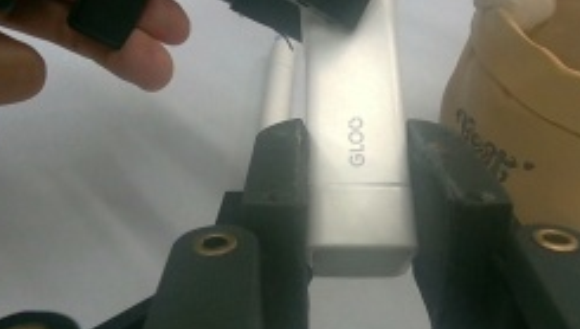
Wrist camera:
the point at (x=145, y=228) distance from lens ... 20.3 centimetres
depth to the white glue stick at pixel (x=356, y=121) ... 8.8 centimetres
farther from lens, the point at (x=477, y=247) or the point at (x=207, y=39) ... The point at (x=207, y=39)
